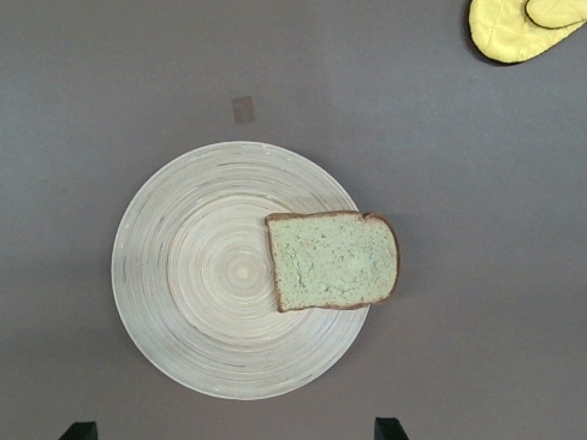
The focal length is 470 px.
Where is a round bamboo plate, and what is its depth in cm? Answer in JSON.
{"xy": [205, 272], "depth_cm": 56.1}
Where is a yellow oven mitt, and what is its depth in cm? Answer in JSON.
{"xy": [553, 1], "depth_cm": 49.4}
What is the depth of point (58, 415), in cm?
60.0
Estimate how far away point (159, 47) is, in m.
0.529
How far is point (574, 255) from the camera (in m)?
0.562
